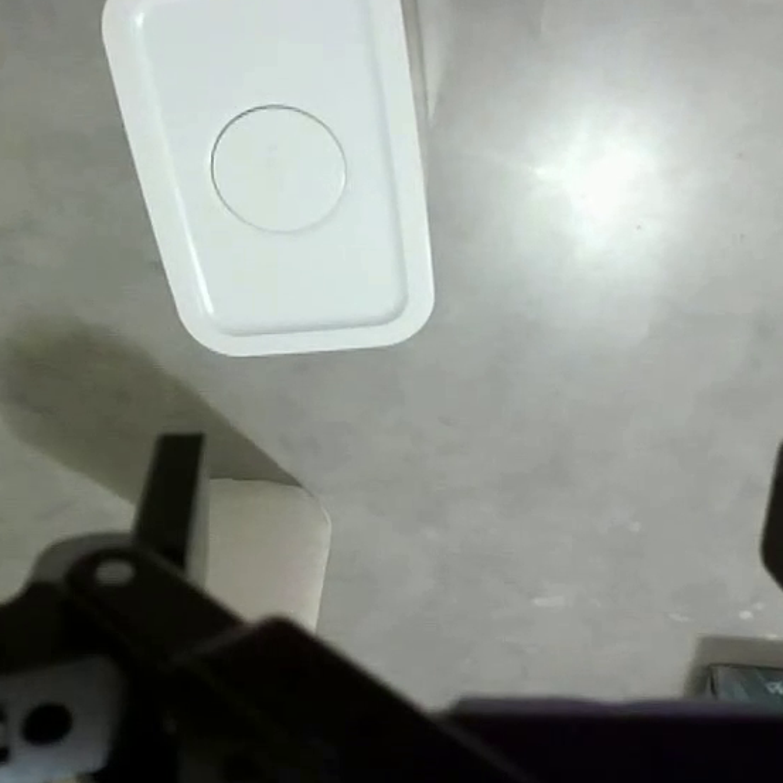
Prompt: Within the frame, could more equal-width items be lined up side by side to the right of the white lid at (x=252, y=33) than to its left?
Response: Yes.

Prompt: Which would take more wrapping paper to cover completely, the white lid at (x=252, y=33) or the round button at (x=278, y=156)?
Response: The white lid.

